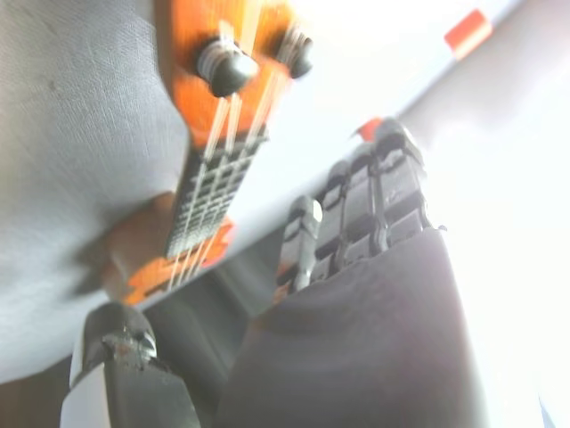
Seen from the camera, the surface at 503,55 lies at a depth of 31.3 cm.
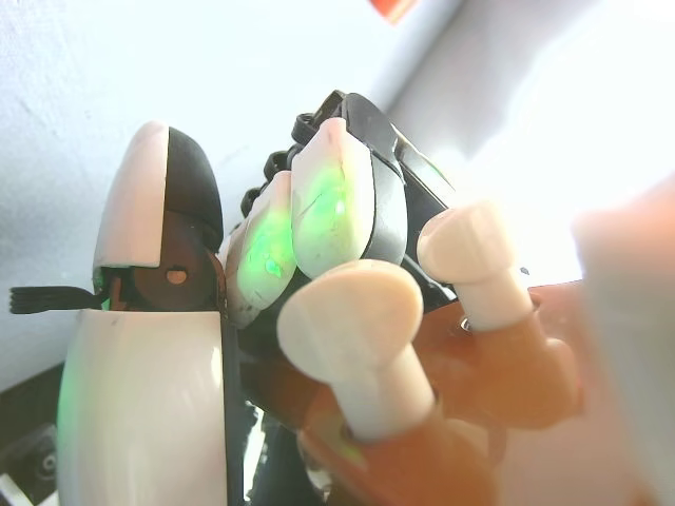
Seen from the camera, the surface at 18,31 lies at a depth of 14.5 cm.
